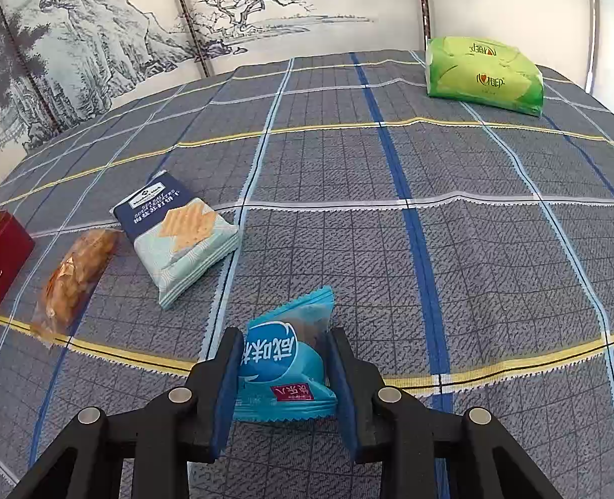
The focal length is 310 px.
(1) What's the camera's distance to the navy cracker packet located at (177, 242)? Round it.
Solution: around 17cm
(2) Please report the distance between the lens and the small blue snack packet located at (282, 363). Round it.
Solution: around 10cm
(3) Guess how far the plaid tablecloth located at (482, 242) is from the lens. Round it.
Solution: around 15cm
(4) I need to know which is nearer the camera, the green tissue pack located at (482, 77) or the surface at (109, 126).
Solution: the green tissue pack located at (482, 77)
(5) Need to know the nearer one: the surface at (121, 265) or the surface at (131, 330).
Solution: the surface at (131, 330)
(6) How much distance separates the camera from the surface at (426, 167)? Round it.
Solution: around 20cm
